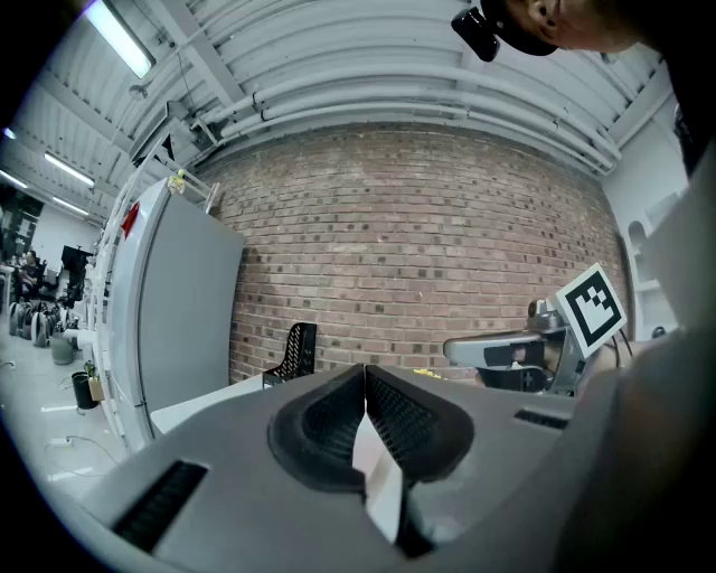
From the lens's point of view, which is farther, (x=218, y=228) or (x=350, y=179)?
(x=350, y=179)

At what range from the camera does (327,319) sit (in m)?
0.791

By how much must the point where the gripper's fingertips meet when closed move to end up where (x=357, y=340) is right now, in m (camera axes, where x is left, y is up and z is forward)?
(0.020, -0.209, 0.647)

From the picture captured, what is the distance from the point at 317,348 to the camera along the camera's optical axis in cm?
77.3

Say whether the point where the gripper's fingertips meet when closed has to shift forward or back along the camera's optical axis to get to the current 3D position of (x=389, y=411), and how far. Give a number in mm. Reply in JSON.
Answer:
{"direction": "back", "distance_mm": 32}

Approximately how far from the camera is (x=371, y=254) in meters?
0.816

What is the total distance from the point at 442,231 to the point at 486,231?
10.12 inches

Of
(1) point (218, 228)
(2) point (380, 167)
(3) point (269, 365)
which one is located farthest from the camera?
(2) point (380, 167)

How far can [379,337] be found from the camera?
747 millimetres

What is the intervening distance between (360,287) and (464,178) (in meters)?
0.908

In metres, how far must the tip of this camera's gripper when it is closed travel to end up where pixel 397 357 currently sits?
0.693

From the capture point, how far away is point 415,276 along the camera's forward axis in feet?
2.533

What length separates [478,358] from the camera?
126 millimetres

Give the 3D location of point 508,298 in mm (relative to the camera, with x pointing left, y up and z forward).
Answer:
(-751, -72, 692)

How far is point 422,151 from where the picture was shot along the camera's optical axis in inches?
35.13

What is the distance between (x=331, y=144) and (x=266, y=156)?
0.558 meters

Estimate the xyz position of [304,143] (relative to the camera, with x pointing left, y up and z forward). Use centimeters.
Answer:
(41.9, 106.8, 103.1)

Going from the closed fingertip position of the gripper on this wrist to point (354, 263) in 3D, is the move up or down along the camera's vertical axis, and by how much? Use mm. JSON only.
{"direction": "up", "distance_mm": 154}

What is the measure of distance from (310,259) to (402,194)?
612 millimetres

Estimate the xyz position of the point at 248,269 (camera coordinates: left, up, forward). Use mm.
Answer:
(660, 89, 897)

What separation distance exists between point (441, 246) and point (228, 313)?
1.162 metres

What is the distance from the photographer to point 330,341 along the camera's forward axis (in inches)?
30.36

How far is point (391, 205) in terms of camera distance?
849 mm

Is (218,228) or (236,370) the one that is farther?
(236,370)

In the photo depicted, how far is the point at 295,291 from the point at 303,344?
0.279 meters

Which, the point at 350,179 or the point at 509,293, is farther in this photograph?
the point at 350,179

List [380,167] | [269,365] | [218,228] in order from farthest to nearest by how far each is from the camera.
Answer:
[380,167] → [269,365] → [218,228]
